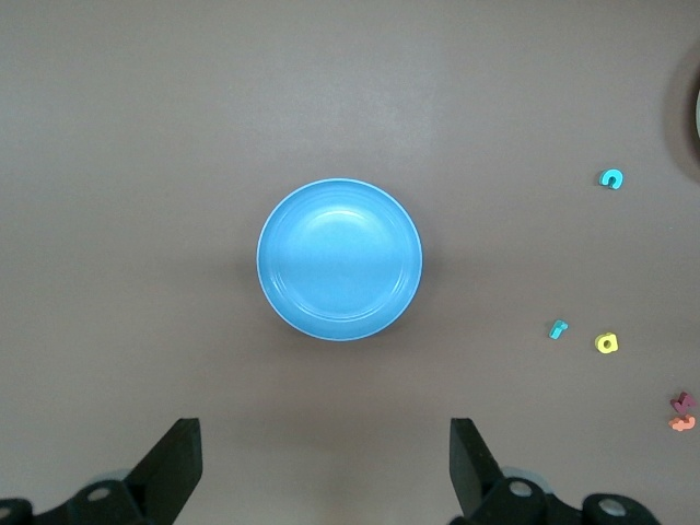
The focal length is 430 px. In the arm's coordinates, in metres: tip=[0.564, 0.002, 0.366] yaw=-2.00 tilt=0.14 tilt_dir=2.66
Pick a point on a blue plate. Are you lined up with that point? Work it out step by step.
Blue plate: at (340, 258)
Spot straight below the gripper: (346, 249)
Gap right in the image ≈ -0.008 m
Gap up in the image ≈ -0.012 m
Image right, in the arm's axes = (cos(yaw), sin(yaw)) = (cos(-2.00), sin(-2.00)) = (-0.416, -0.909)
Image up, in the arm's axes = (-sin(yaw), cos(yaw)) = (0.909, -0.416)
Move = gap right · image right + gap up · image up = -0.008 · (-0.416, -0.909) + (-0.012) · (0.909, -0.416) = (-0.008, 0.012) m
New position = tip + move = (0.564, 0.002) + (-0.008, 0.012) = (0.556, 0.014) m
Distance to move = √((-0.008)² + 0.012²) = 0.014 m
Lined up (within 0.02 m)? 0.014 < 0.02, so yes
